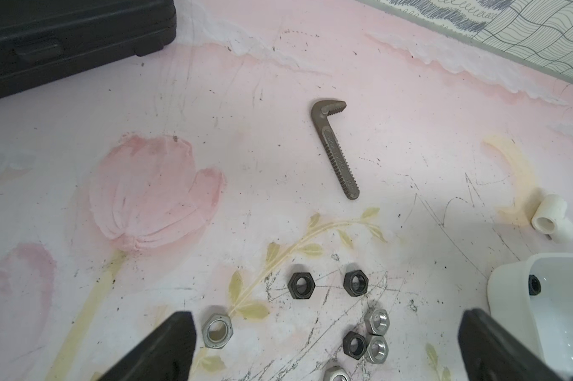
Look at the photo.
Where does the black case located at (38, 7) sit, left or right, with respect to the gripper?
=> left
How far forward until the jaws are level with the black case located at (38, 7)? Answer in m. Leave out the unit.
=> 0.214
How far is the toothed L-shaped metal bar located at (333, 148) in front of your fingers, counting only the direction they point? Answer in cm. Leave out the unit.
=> 29.0
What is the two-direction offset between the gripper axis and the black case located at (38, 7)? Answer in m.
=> 0.250 to the left, 0.093 up
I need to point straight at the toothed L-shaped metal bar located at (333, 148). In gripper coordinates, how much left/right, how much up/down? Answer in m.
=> 0.006 to the right, 0.063 down
